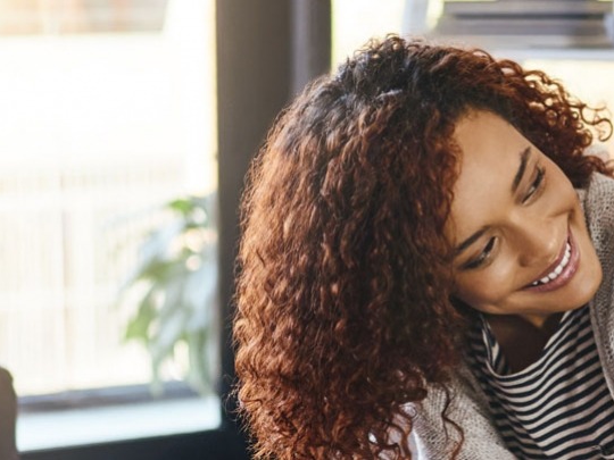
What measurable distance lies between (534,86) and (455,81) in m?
0.16

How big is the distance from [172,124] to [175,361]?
416 mm

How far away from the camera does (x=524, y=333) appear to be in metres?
1.65

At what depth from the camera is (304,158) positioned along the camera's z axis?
5.05 ft

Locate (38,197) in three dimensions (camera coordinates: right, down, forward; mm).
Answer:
(-442, -55, 2894)

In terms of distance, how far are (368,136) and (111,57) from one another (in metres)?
1.46

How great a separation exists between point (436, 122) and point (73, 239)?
5.10 ft

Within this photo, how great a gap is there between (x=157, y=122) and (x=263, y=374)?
133 centimetres

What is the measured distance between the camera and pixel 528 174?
1.47 meters

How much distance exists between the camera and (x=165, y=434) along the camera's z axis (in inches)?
115

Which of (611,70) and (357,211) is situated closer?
(357,211)

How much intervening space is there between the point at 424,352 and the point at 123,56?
56.7 inches

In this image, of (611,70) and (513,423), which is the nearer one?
(513,423)

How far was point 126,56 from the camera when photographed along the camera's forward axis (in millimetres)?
2882

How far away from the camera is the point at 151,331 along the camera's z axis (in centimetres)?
299

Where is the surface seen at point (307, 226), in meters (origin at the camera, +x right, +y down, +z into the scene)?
(0.00, 0.00, 1.54)

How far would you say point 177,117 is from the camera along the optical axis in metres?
2.93

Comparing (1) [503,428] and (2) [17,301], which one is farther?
(2) [17,301]

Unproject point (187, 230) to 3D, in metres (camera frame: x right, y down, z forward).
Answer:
(-0.20, 0.00, 2.90)

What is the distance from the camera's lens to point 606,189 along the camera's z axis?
5.29 ft

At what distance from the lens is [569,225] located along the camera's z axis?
59.0 inches
